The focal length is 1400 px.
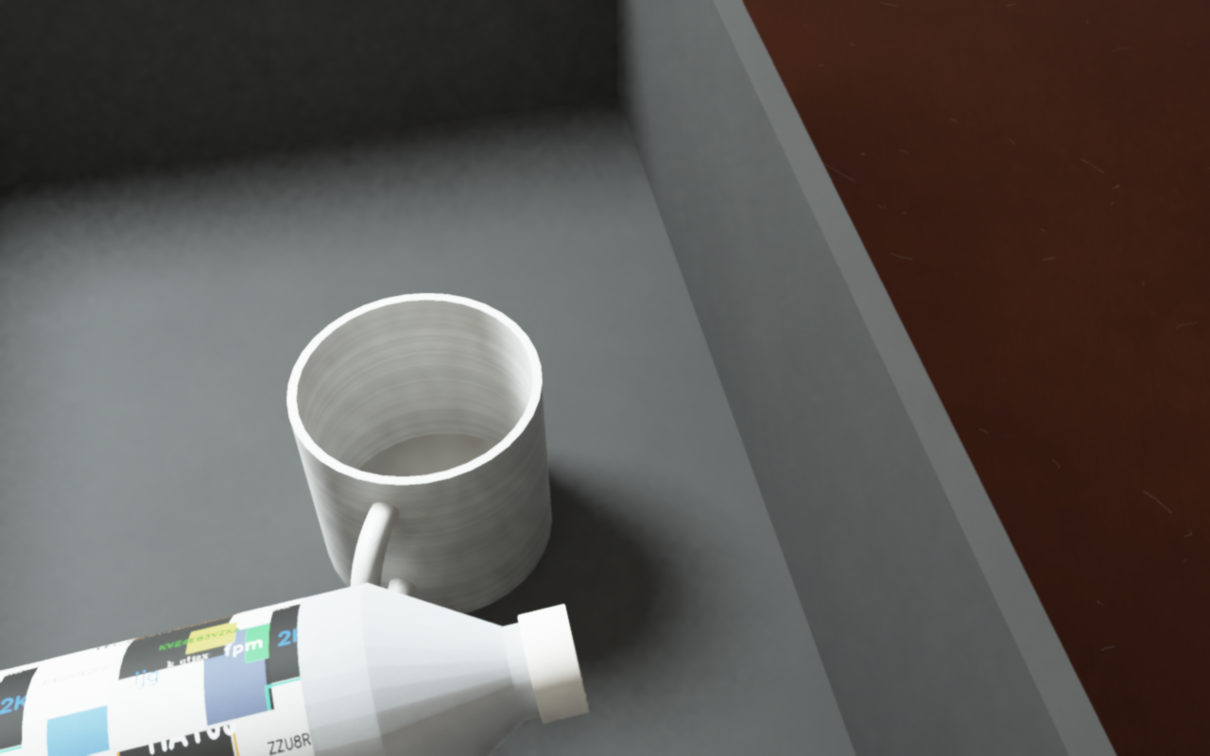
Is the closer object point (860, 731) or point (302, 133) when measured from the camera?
point (860, 731)

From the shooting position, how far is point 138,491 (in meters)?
0.57

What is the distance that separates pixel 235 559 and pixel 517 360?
0.14 m

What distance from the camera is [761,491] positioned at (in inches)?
22.38

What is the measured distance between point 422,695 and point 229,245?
0.37 meters

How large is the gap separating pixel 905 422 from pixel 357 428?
10.06 inches

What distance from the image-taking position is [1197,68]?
2.494ft

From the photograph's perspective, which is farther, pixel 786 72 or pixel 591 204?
pixel 786 72

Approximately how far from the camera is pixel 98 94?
678 mm

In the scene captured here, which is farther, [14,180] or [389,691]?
[14,180]

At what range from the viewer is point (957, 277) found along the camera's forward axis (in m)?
0.66

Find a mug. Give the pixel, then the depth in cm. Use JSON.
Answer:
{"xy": [423, 420], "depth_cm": 58.1}

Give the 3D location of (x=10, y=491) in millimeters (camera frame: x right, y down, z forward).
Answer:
(-245, 47, 576)

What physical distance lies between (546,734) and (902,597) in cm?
15.4

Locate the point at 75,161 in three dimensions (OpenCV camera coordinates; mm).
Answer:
(-267, -109, 704)

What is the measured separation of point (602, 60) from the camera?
2.384ft

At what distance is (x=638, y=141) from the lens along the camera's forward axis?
2.321ft

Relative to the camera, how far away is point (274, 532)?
56.1cm
